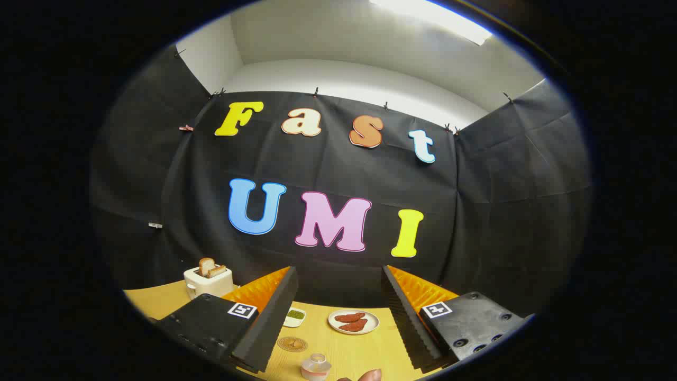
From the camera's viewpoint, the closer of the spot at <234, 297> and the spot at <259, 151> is the spot at <234, 297>.
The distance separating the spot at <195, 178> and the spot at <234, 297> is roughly 108.9 cm.
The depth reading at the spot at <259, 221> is 76.0 cm.
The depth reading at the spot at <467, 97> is 133.7 cm.
